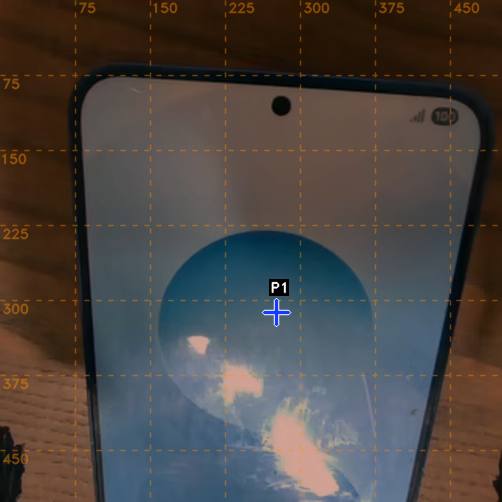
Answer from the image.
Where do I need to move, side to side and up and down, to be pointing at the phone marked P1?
Just 0.1 inches right and 0.8 inches up.
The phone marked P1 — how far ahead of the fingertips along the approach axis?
Still 0.7 inches.
